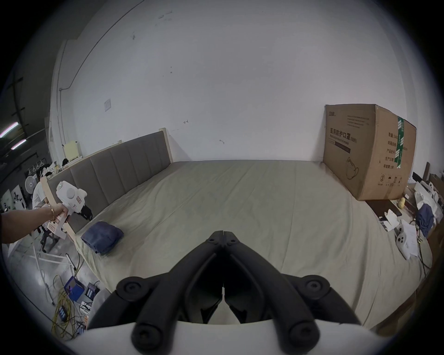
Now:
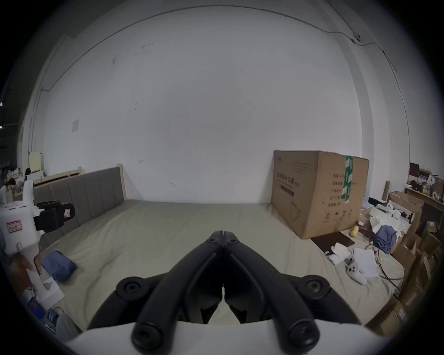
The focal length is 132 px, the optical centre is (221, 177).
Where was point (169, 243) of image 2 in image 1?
[226, 197]
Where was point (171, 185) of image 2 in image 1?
[219, 143]
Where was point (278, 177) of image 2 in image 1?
[332, 133]
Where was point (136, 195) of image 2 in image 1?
[183, 157]
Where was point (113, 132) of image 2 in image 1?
[151, 100]
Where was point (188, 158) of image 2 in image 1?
[236, 113]
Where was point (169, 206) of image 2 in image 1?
[219, 164]
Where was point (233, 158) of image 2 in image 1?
[284, 112]
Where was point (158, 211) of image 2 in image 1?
[209, 169]
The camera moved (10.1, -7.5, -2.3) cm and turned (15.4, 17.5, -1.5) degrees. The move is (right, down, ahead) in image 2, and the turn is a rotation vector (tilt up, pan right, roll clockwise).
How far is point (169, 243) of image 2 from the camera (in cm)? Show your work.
Same point in image 1: (226, 197)
Lens distortion: too large to triangulate
Estimated depth: about 59.2 cm
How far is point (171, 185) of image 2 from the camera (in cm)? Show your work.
Same point in image 1: (219, 143)
Lens distortion: small
Corrected for the turn = (219, 143) rotated by (-15.4, -17.5, 1.5) degrees = (178, 178)
Shift in x = 178 - 171 = 7 px, too small to triangulate
Estimated depth: about 117.2 cm
